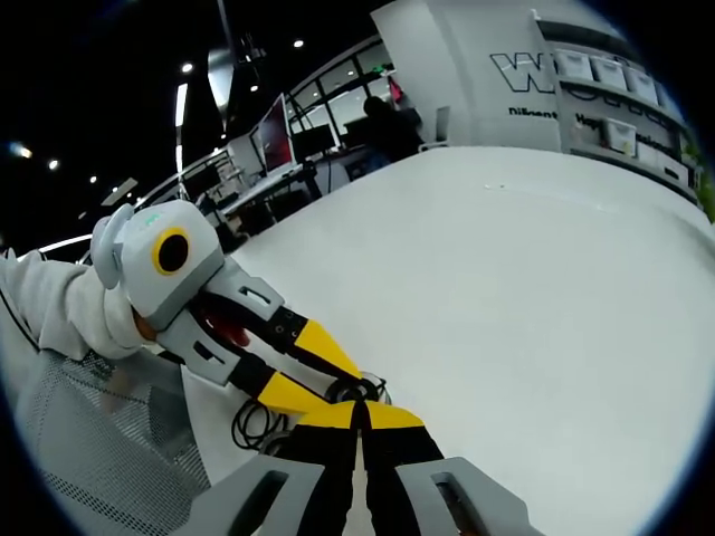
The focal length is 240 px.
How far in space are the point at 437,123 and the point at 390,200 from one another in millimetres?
1802

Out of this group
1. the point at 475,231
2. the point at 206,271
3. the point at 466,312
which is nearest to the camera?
the point at 206,271

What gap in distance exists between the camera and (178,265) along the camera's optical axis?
10.9 cm

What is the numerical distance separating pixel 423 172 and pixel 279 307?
0.57m

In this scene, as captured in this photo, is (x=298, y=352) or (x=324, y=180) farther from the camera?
(x=324, y=180)

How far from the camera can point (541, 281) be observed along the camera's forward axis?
17.4 centimetres

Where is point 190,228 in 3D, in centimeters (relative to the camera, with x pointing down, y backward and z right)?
(-3.4, -11.4, -10.3)

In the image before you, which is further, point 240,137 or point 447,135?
point 240,137

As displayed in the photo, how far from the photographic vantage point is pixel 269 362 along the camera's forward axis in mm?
204

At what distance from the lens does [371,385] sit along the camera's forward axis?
5.34 inches

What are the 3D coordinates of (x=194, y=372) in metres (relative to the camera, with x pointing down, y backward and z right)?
(0.053, -0.110, -0.100)

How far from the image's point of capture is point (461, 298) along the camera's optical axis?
0.640 ft

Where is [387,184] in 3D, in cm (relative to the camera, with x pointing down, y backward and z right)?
(-25.0, -55.6, 6.6)

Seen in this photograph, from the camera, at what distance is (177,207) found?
10.3cm

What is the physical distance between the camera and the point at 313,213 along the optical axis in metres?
0.53

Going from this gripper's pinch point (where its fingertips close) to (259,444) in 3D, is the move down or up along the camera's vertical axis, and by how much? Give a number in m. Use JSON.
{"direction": "down", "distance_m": 0.059}

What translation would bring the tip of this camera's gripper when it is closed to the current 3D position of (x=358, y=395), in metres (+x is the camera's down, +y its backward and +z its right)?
(0.006, -0.008, -0.006)

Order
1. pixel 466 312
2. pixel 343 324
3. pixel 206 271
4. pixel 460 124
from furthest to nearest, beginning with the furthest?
pixel 460 124 > pixel 343 324 > pixel 466 312 > pixel 206 271

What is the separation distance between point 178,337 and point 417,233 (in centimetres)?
29.1

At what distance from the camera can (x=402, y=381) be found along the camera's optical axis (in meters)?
0.15

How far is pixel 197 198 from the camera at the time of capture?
2318mm

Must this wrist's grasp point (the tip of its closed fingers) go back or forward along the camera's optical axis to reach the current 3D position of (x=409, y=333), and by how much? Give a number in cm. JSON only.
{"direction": "forward", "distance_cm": 6.0}

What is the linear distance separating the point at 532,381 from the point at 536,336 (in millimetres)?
38

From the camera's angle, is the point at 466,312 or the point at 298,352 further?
the point at 466,312

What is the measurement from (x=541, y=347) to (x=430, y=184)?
42.6cm

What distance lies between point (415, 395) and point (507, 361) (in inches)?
2.73

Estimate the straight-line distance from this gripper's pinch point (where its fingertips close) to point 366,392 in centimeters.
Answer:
0.9
